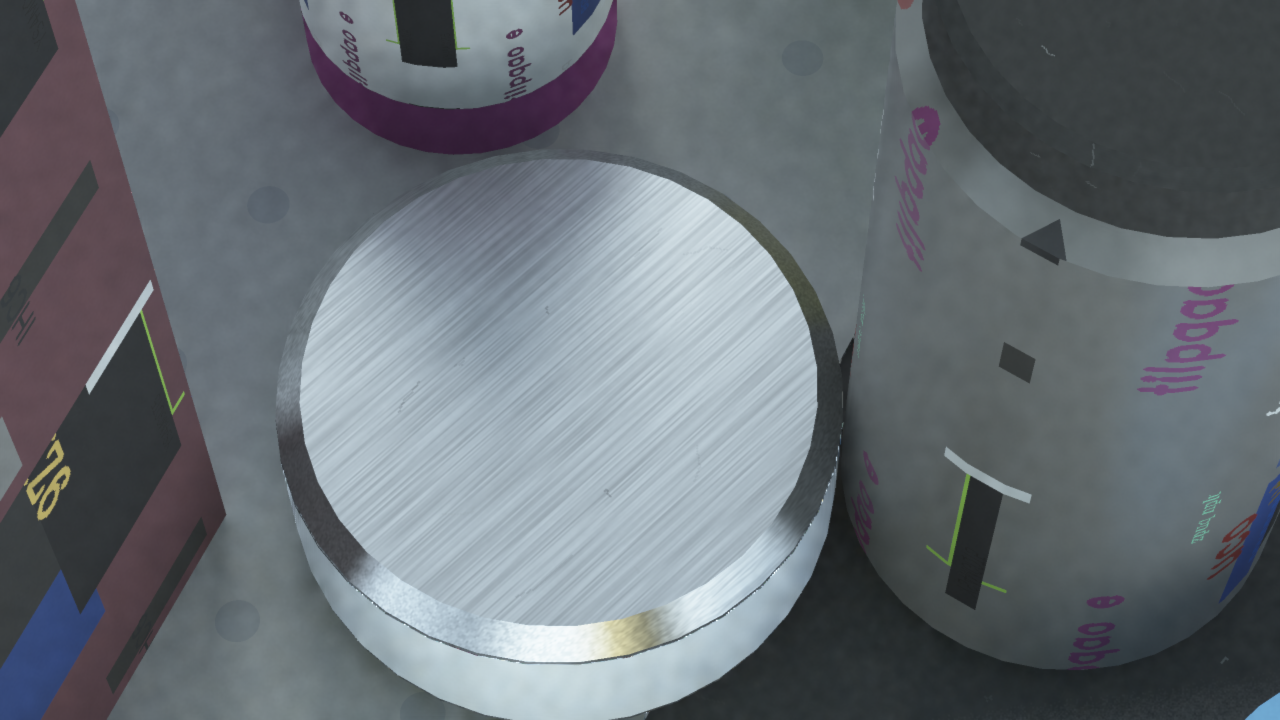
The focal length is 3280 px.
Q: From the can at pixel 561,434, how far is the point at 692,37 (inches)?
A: 3.9 inches
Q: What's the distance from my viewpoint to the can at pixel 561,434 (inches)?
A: 19.1 inches
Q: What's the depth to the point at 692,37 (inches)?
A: 21.8 inches
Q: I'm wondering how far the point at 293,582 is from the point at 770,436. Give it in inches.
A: 3.2 inches
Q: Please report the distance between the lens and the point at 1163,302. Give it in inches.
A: 15.3 inches
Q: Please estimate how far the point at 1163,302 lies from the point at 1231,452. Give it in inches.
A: 2.0 inches
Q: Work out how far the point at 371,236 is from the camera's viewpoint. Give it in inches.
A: 19.6 inches
